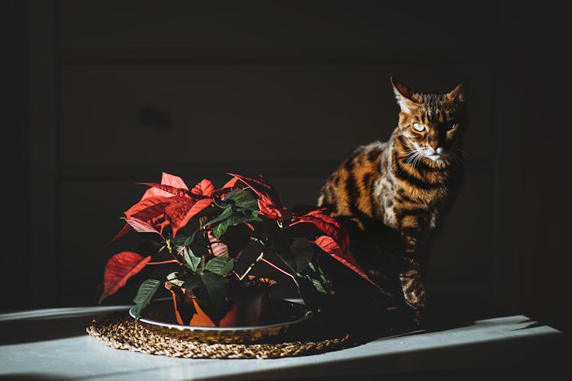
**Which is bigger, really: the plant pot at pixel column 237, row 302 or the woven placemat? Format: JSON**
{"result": "woven placemat"}

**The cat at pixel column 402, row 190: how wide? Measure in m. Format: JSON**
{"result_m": 0.19}

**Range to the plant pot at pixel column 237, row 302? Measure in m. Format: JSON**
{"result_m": 1.39}

